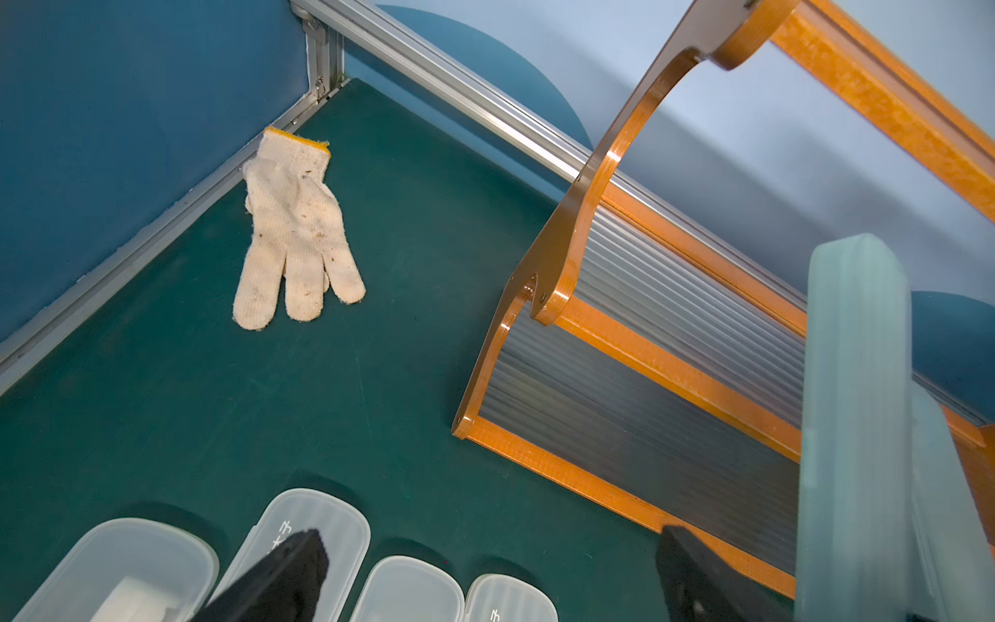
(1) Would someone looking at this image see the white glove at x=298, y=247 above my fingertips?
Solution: Yes.
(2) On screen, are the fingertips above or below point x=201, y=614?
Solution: Above.
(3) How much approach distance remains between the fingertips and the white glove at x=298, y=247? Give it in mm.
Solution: 256 mm.
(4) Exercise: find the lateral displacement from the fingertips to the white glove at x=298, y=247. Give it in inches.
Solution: Left 6.9 in.
